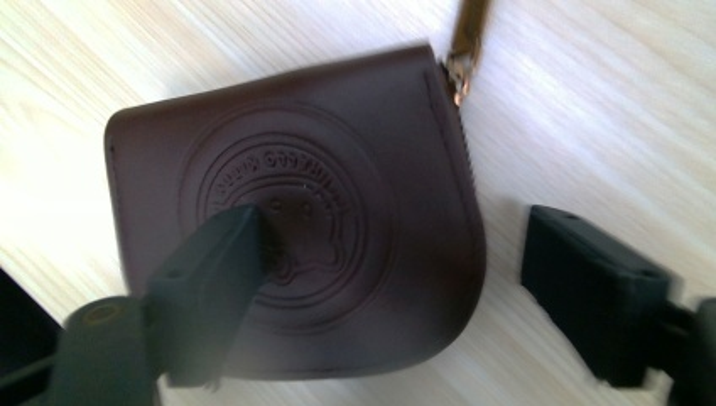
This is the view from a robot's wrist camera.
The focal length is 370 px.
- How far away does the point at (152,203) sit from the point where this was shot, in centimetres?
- ~10.3 cm
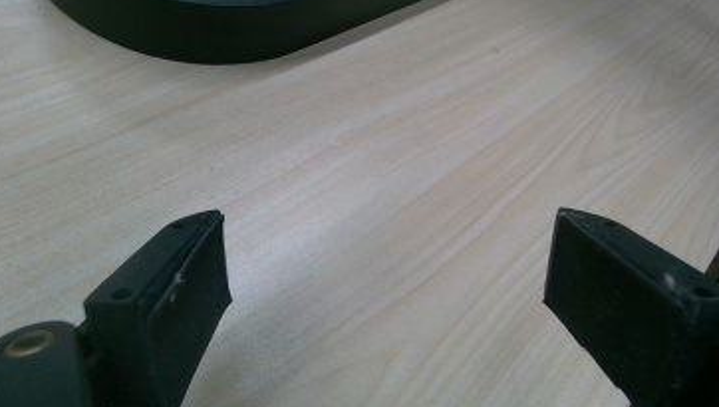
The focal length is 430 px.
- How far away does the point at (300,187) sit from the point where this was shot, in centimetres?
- ~16.1 cm
